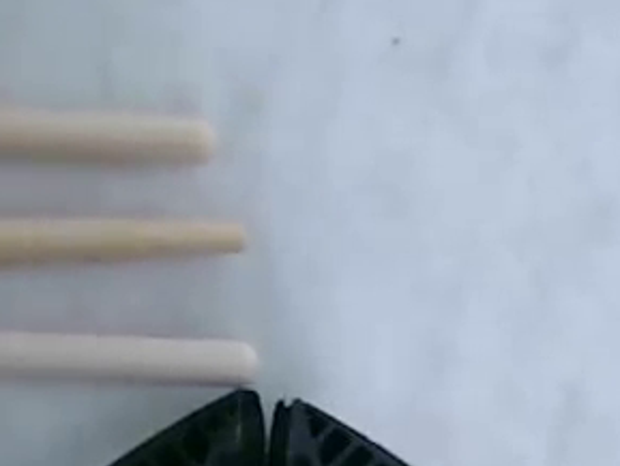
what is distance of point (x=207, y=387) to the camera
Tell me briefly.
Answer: It's about 12.8 cm away.
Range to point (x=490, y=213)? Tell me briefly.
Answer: Depth: 13.1 cm.
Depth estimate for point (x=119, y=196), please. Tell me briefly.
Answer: It's about 12.3 cm away.
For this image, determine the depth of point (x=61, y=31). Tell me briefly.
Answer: Its depth is about 12.0 cm.
